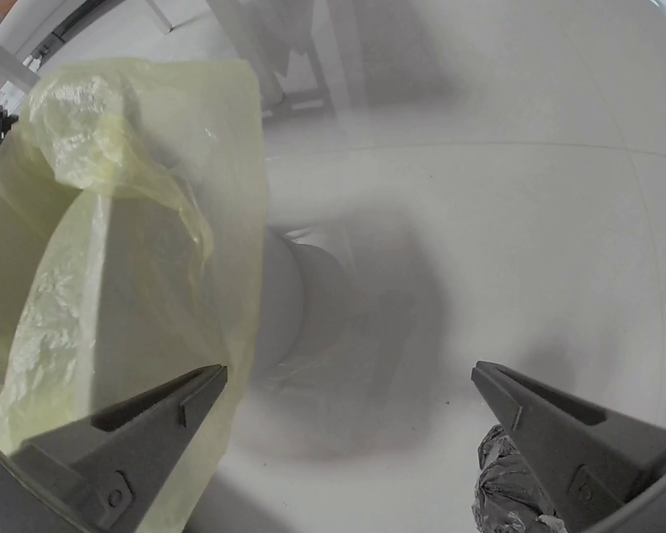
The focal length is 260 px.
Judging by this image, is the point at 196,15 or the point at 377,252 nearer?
the point at 377,252

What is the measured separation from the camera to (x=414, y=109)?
292 millimetres

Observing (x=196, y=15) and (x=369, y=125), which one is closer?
(x=369, y=125)

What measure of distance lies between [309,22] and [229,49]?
162mm

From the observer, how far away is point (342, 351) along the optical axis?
277mm

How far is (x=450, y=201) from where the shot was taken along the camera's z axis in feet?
0.888

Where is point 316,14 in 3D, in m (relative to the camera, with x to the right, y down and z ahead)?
(-0.037, -0.456, 0.355)

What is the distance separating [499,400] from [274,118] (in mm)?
385

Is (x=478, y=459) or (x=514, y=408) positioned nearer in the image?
(x=514, y=408)

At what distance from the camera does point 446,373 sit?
25.2 centimetres

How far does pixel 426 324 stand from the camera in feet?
0.862

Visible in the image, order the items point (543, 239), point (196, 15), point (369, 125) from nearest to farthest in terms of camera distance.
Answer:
point (543, 239) → point (369, 125) → point (196, 15)

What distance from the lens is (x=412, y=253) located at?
0.273 meters

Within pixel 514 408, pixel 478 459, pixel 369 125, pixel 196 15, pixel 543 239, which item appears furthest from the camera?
pixel 196 15

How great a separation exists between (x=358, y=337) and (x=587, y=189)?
1.100ft

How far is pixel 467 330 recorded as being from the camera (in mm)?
253

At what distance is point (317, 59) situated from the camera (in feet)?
1.096

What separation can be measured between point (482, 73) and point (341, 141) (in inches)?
9.15

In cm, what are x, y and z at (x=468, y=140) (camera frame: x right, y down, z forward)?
(16.4, -15.1, 27.4)

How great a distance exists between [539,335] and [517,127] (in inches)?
10.02

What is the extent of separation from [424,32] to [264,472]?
2.159ft

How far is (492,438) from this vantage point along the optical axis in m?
0.219

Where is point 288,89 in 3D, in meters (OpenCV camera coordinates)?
(-0.068, -0.257, 0.335)
